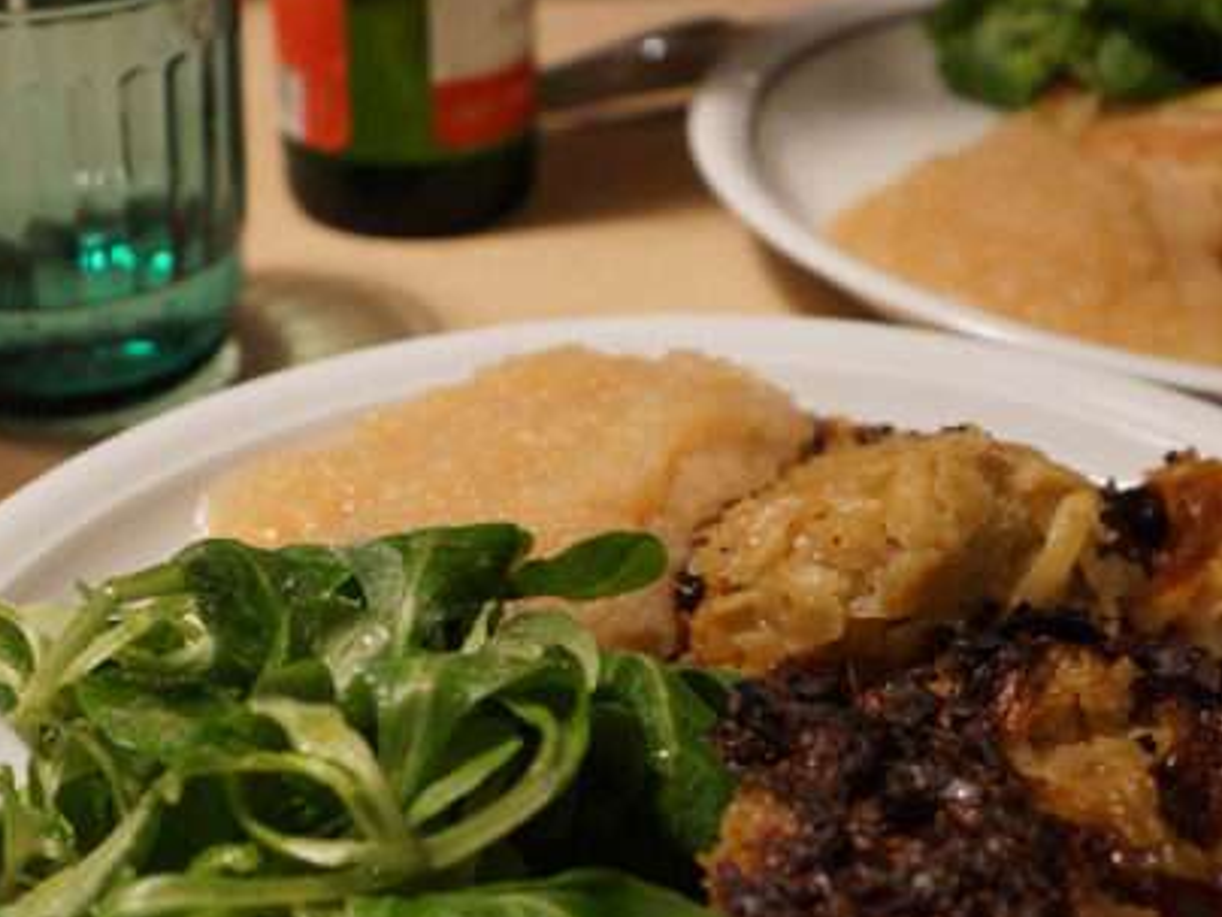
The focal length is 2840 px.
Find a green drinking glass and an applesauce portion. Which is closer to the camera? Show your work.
Green drinking glass: at (49, 143), depth ≈ 50.2 cm
Applesauce portion: at (536, 467), depth ≈ 44.6 cm
Compare the depths: 44.6 < 50.2
Answer: applesauce portion
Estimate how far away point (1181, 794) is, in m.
0.379
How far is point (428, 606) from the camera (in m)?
0.392
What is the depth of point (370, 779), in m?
0.353
